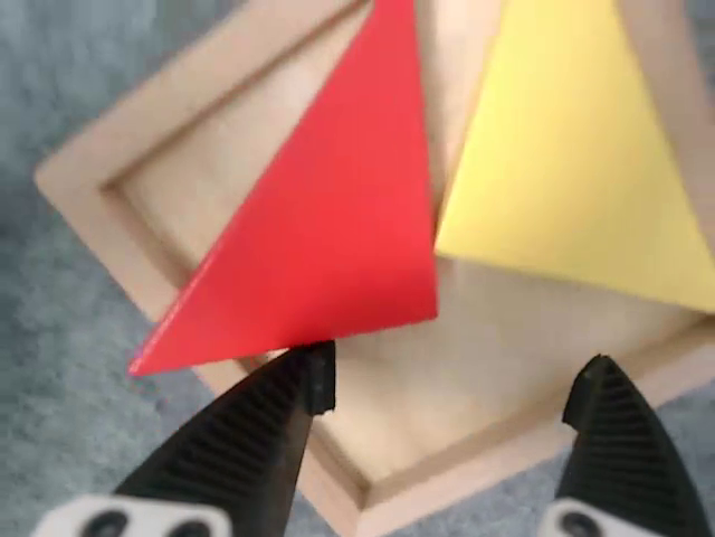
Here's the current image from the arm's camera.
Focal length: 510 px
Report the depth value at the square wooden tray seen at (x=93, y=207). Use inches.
4.7 in
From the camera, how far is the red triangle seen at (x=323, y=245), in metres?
0.114 m
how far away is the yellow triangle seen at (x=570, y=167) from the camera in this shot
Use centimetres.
10.9 cm
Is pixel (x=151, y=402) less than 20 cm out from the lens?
Yes
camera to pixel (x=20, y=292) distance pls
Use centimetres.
12.9 cm
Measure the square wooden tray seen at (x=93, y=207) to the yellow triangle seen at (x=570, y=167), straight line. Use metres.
0.107 m
